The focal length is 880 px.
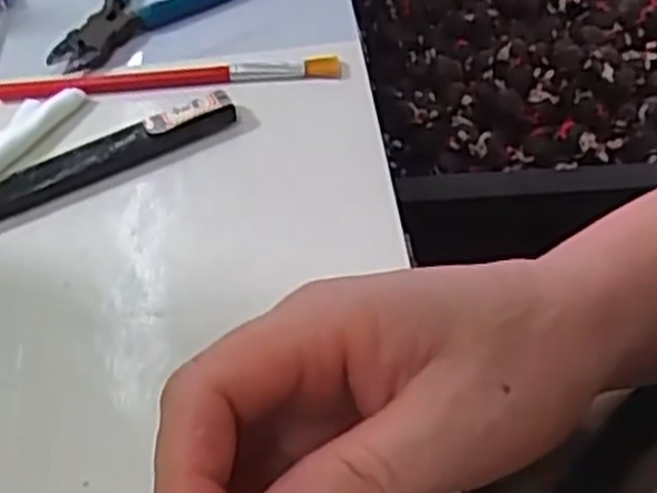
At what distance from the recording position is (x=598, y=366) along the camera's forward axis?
23.2cm

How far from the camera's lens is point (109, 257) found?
315 mm

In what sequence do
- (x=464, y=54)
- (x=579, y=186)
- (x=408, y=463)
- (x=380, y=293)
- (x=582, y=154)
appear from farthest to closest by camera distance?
(x=464, y=54) > (x=582, y=154) > (x=579, y=186) > (x=380, y=293) > (x=408, y=463)

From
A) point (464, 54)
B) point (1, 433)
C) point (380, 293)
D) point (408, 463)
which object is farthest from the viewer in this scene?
point (464, 54)

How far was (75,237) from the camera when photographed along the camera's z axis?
12.50 inches

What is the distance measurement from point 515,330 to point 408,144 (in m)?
0.495

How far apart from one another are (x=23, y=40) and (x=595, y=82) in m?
0.456

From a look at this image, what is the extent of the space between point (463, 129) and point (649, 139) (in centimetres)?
13.2

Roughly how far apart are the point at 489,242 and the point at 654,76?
0.252m

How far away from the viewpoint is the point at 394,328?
21.2cm

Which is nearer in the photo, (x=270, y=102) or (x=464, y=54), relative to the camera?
(x=270, y=102)

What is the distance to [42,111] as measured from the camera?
34.7 cm

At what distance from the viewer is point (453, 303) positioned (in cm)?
22.2

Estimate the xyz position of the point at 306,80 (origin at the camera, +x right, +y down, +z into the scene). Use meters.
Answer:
(-0.009, -0.068, 0.363)

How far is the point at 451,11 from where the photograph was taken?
785 millimetres

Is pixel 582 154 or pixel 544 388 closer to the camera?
pixel 544 388

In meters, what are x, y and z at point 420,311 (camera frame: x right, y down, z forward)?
(0.022, 0.016, 0.217)

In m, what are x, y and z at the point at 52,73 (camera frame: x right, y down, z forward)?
(-0.118, -0.074, 0.369)

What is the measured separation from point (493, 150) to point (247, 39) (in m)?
0.343

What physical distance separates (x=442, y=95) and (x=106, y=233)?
1.504ft

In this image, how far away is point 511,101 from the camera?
698 millimetres

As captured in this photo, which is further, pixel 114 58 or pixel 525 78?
pixel 525 78

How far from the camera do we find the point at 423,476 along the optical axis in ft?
0.645
